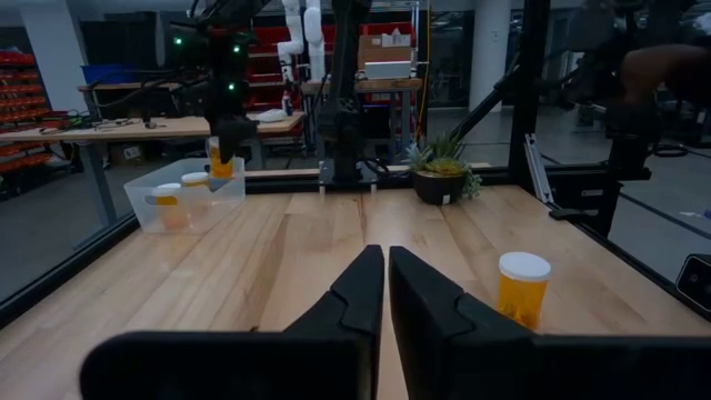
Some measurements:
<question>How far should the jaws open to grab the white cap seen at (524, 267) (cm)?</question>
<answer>4.6 cm.</answer>
